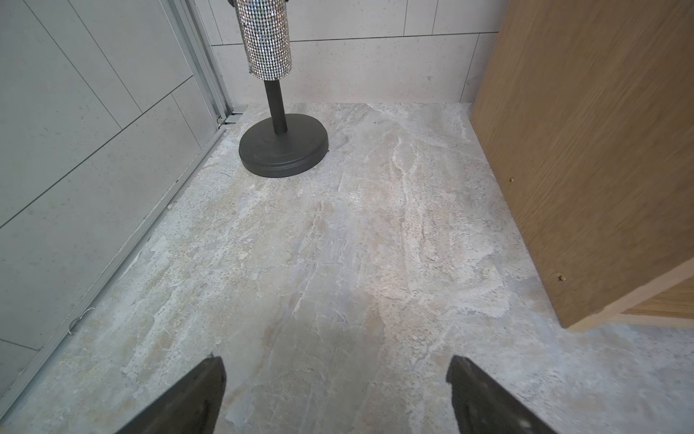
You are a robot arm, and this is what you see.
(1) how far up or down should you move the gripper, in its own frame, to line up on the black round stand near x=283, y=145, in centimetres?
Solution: Up by 3.5 centimetres.
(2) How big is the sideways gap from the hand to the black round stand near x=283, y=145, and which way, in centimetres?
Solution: Left by 6.8 centimetres.
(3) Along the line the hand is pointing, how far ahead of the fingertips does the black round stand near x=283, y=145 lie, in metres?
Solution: Roughly 0.237 metres.
